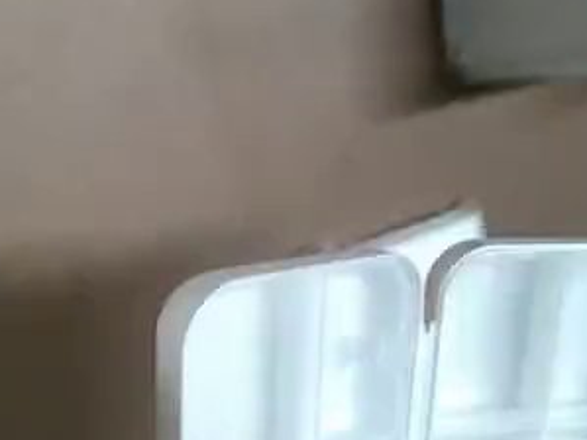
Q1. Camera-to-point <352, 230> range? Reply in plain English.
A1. That's 43.2 cm.

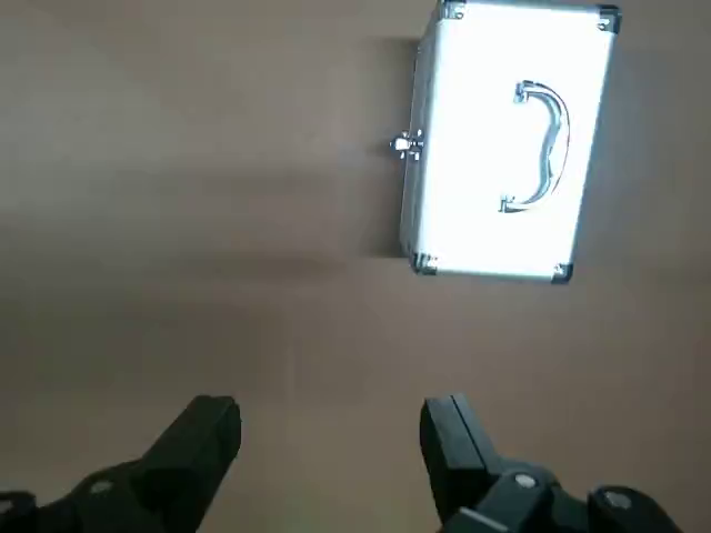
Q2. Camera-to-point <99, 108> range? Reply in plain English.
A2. That's 51.3 cm.

